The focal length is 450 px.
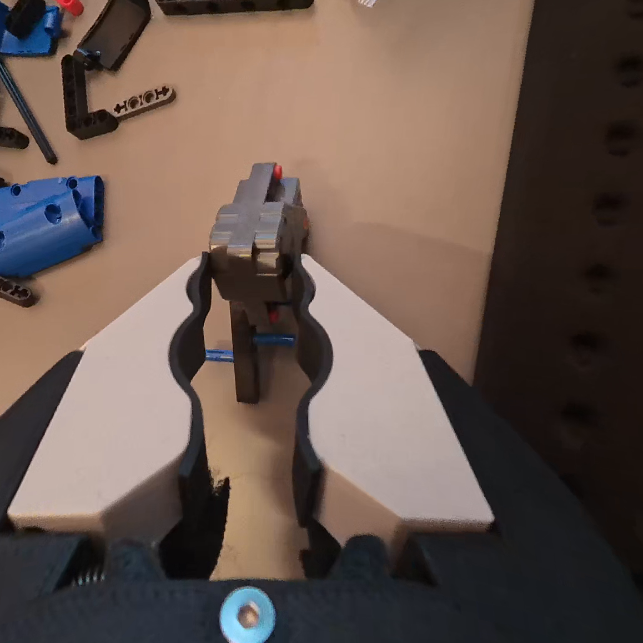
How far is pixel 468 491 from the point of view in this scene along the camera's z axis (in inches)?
2.82

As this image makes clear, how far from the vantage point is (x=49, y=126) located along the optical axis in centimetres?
20.1

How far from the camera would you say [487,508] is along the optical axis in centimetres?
7.0

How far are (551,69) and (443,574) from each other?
0.534 feet

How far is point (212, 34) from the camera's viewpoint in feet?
0.627

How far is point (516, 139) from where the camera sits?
6.55 inches

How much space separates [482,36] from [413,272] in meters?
0.092

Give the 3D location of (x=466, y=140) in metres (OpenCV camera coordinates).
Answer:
(0.052, -0.068, 0.176)

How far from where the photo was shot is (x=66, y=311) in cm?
19.5

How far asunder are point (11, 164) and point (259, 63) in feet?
0.443

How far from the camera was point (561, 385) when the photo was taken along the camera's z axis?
15.2cm

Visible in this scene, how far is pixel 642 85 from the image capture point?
0.151 m

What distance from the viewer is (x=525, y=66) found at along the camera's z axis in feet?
0.554

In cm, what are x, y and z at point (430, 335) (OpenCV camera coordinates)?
(3.8, 0.5, 17.5)

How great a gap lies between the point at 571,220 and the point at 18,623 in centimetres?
16.6

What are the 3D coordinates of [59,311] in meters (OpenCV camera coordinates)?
(-0.126, -0.005, 0.196)

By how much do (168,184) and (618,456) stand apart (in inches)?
7.47
